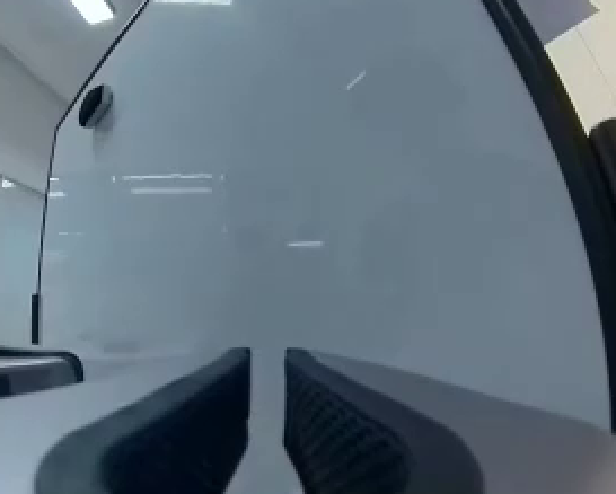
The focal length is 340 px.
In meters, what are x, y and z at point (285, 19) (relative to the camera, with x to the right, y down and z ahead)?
(-0.019, -0.240, 0.309)

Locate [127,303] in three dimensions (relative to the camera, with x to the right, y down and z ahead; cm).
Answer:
(-26.4, 9.2, 46.7)

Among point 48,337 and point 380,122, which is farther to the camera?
point 48,337

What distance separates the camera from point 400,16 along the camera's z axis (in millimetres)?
232

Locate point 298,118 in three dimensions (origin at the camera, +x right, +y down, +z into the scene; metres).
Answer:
(-0.007, -0.115, 0.292)

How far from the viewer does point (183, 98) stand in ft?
1.373

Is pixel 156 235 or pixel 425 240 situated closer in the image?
pixel 425 240

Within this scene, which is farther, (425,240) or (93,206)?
(93,206)

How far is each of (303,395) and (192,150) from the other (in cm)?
36.5

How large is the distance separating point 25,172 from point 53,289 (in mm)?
3064

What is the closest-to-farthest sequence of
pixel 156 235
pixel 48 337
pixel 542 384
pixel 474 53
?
pixel 542 384 < pixel 474 53 < pixel 156 235 < pixel 48 337

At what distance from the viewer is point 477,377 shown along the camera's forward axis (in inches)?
7.86

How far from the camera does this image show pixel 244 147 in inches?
13.13

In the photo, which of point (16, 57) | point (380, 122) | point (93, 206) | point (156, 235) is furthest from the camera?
point (16, 57)

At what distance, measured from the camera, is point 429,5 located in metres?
0.217

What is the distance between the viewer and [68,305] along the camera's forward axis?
2.134 feet

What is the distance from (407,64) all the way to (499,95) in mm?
74

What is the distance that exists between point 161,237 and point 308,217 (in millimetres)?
238

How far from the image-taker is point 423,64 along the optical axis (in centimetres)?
22.3

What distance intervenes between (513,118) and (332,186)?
138 mm

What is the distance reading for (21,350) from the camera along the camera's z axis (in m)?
0.160

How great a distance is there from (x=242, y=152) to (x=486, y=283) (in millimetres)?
251

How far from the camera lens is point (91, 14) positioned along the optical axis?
1545 millimetres
